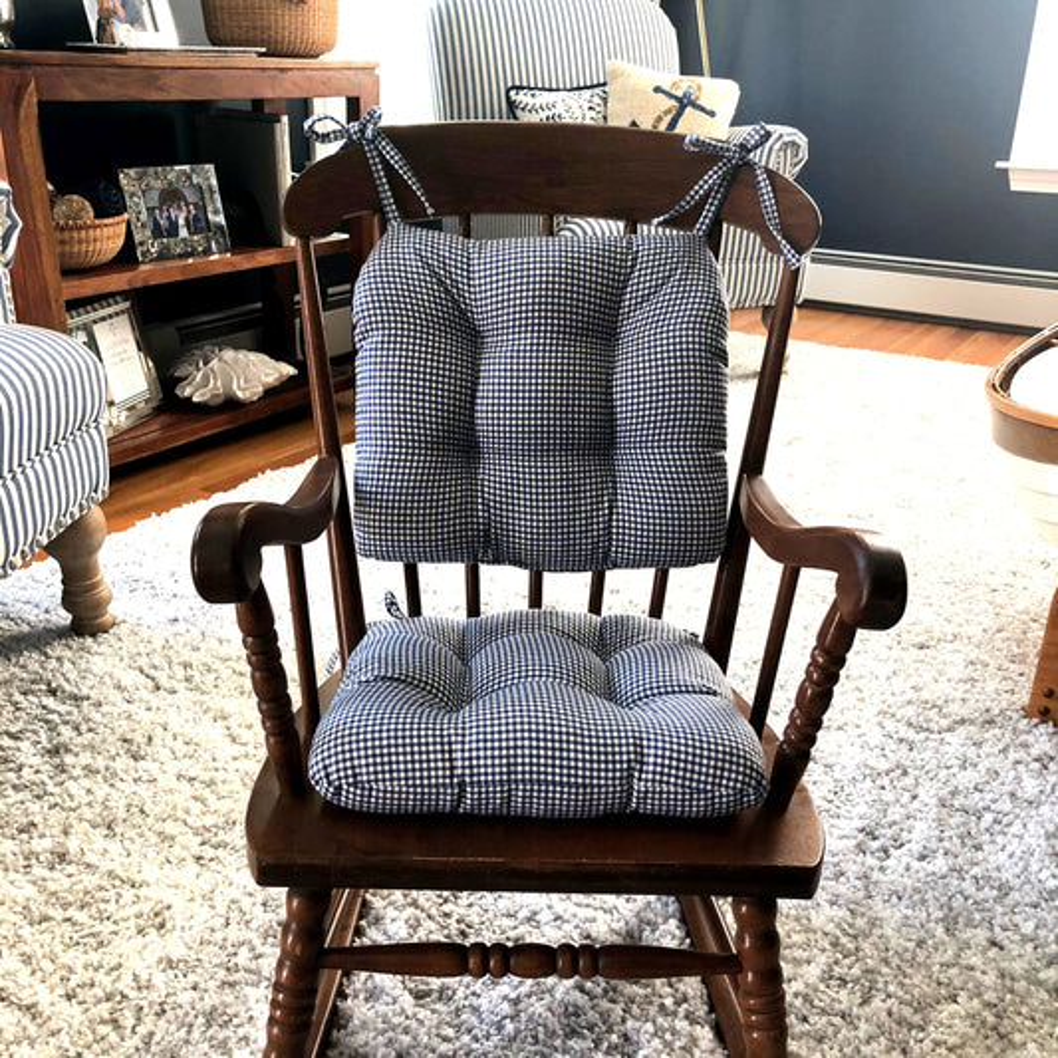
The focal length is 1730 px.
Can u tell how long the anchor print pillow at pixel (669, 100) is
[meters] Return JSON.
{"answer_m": 0.31}

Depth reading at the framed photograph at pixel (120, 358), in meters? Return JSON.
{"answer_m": 3.85}

